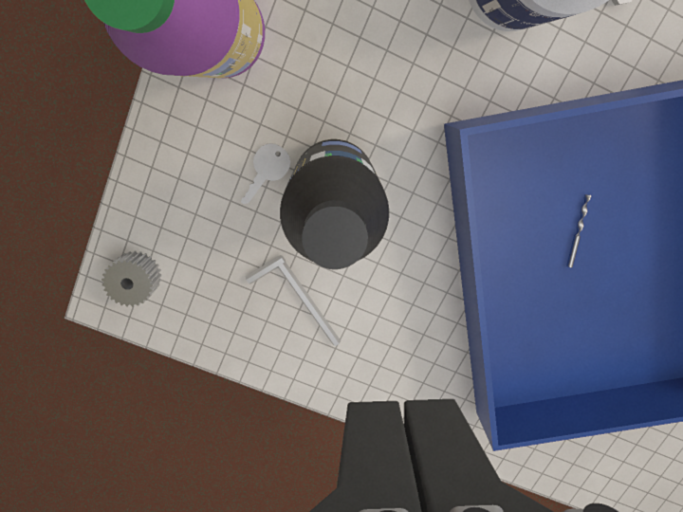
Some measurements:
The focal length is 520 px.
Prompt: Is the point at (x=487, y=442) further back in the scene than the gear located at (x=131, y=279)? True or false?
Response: true

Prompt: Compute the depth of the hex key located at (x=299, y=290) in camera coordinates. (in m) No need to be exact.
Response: It's 0.40 meters away.

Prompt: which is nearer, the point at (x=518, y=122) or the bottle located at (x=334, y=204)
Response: the bottle located at (x=334, y=204)

